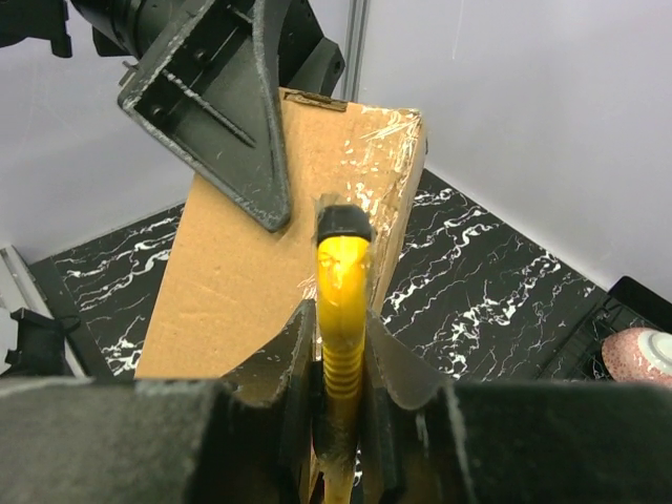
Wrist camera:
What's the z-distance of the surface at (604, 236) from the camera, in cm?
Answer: Roughly 68.9cm.
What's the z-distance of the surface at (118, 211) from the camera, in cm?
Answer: Roughly 73.5cm.
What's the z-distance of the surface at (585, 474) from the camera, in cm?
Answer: Roughly 2.9cm.
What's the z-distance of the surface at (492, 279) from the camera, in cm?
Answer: Roughly 70.7cm.
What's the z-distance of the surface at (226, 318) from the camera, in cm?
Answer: Roughly 17.8cm.
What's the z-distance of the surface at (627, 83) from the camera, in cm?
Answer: Roughly 56.6cm.
